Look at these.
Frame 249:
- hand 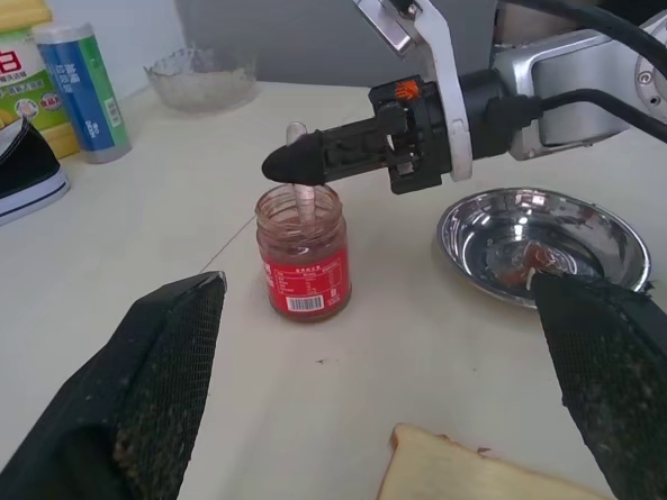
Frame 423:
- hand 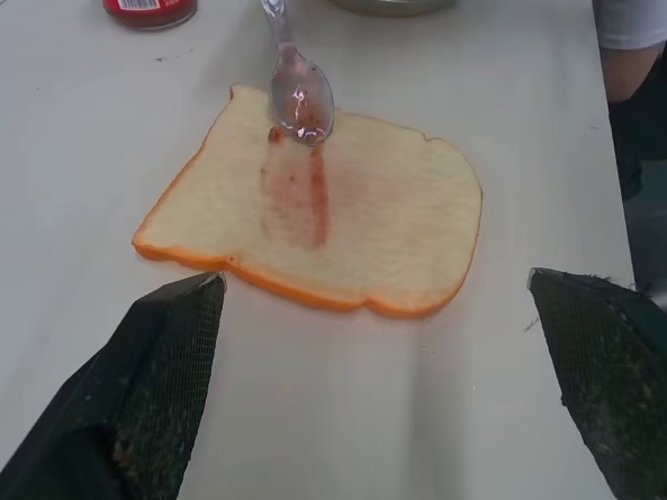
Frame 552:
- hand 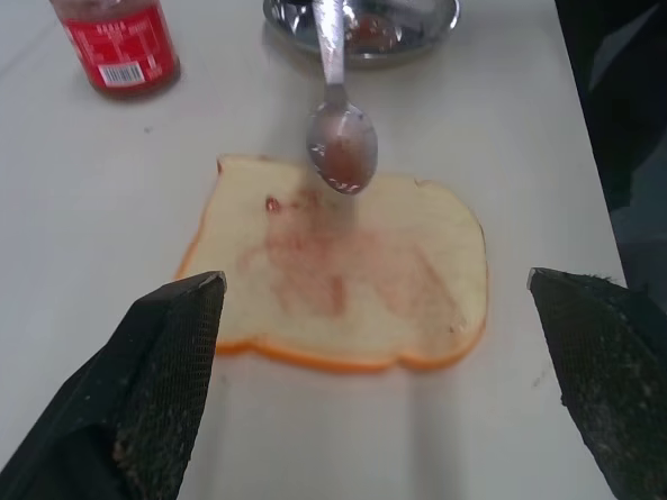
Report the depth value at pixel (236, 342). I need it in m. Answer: 0.181
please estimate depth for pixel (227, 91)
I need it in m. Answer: 0.294
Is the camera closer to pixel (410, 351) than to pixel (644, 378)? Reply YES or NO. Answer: NO
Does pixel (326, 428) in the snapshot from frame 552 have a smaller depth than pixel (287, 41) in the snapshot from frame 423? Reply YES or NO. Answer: YES
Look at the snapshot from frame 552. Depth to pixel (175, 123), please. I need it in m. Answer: 0.277
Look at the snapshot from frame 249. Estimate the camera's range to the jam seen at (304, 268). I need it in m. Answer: 0.267
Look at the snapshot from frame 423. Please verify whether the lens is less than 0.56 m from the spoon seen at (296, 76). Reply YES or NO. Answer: YES
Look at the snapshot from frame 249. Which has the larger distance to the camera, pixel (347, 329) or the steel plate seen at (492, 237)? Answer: steel plate seen at (492, 237)
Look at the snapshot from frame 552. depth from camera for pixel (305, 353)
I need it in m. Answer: 0.177
